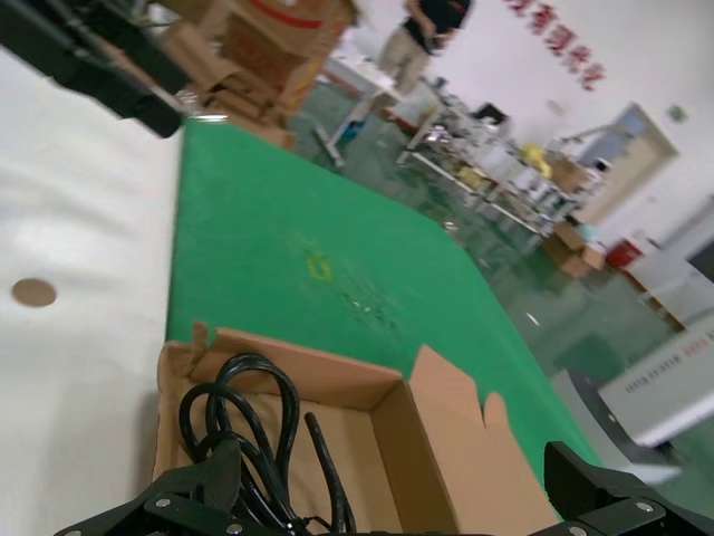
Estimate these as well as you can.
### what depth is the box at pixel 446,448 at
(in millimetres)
371mm

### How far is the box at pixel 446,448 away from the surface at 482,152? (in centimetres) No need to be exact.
476cm

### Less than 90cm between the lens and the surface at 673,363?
no

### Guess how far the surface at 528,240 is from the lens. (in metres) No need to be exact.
5.15m

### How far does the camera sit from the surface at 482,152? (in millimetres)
4734mm

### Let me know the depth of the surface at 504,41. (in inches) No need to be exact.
177in

